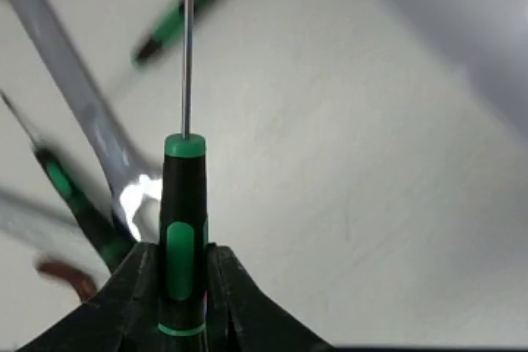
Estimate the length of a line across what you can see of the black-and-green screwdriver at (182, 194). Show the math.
True size ≈ 1.1 cm
Edges: (162, 194), (206, 195)
Apparent size = sqrt((206 - 162)^2 + (195 - 194)^2) = 44 px
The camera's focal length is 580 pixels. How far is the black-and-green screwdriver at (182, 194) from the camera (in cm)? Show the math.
Depth = focal length * true size / apparent size = 580 * 1.1 / 44 = 14.5 cm
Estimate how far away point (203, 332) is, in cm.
14.5
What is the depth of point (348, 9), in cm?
25.3
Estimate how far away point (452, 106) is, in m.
0.239
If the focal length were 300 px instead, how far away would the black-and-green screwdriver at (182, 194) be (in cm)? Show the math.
Depth = focal length * true size / apparent size = 300 * 1.1 / 44 = 7.5 cm
